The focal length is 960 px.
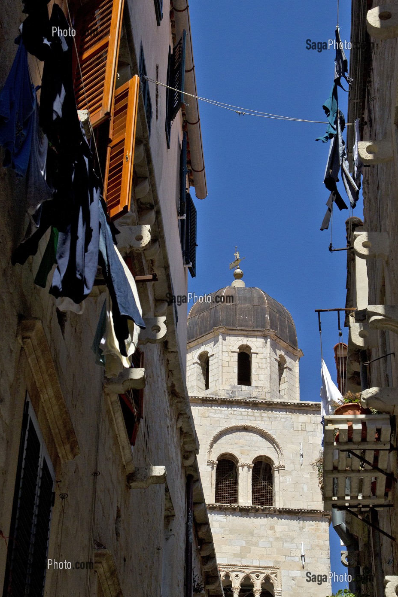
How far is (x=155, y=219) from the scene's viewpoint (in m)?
11.0

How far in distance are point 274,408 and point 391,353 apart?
25.9m

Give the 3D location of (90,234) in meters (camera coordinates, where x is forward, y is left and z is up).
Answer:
(5.64, 0.63, 0.37)

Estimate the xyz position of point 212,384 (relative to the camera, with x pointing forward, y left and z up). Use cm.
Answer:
(3725, -52, -334)

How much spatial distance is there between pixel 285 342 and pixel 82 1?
29.6 metres

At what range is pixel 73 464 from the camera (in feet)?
23.8

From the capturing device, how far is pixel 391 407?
32.1 feet

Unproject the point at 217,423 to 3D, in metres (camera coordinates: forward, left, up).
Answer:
(35.65, -0.67, -4.64)

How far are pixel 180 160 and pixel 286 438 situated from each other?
20690 millimetres

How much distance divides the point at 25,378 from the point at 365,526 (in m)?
11.8

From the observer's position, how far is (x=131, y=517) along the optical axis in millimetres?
10265

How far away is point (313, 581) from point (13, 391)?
2742cm

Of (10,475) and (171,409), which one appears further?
(171,409)

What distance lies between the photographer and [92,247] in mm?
5582

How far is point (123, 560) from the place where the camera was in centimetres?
959

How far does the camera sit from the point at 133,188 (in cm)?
1064

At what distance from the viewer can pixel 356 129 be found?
14578mm

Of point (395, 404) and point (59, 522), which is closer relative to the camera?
point (59, 522)

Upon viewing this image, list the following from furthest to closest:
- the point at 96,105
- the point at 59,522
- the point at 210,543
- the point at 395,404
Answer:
the point at 210,543
the point at 395,404
the point at 96,105
the point at 59,522

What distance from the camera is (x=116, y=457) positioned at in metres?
9.35

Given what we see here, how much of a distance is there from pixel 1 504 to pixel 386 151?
5.64 meters

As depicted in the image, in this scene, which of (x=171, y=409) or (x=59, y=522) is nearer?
(x=59, y=522)

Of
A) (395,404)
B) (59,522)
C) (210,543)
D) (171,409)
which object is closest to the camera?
(59,522)
